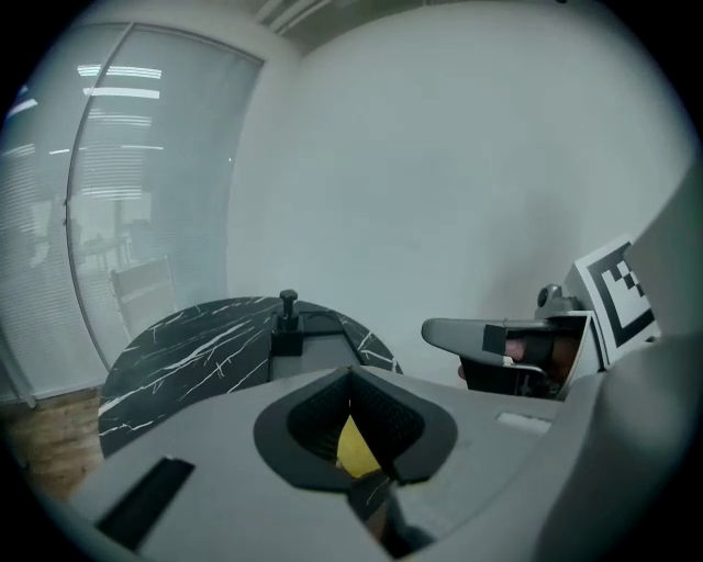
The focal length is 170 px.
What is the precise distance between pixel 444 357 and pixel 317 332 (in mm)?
468

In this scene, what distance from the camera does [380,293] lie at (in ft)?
2.17

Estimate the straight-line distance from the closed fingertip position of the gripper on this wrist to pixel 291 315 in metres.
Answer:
0.25

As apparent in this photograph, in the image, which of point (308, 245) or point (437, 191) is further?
point (308, 245)

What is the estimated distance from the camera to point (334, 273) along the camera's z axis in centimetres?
78.0

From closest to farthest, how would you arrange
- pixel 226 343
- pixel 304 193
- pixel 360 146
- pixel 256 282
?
1. pixel 226 343
2. pixel 360 146
3. pixel 304 193
4. pixel 256 282

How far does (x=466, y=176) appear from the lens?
43.8cm

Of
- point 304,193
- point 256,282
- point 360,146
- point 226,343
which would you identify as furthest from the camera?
point 256,282

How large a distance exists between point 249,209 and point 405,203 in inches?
41.53

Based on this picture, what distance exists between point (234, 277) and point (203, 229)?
1.384 ft

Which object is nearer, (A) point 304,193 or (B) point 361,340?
(B) point 361,340

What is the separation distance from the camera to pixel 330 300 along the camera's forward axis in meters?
0.79

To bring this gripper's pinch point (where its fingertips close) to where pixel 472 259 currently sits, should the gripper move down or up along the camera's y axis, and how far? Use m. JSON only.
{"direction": "up", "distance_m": 0.125}

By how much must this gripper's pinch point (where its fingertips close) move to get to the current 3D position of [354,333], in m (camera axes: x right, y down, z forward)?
(-0.002, 0.140, 0.487)

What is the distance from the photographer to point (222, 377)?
0.953 ft

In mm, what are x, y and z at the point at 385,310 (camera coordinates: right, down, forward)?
(131, 118, 658)

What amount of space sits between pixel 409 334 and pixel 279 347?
18.99 inches

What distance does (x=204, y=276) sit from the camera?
973 millimetres

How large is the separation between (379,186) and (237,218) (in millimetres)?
1044

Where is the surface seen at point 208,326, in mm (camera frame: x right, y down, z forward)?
(-474, 150, 433)

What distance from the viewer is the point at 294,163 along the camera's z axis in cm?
80.2

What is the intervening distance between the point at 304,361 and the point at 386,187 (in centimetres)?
65.5

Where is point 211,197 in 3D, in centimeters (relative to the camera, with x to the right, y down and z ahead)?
(-95.7, -57.1, 85.0)

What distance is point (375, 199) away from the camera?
63.4 centimetres

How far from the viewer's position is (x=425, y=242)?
21.87 inches

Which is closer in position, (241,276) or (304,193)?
(304,193)

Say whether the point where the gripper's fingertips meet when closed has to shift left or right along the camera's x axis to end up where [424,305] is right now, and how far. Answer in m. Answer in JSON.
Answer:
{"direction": "right", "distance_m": 0.255}
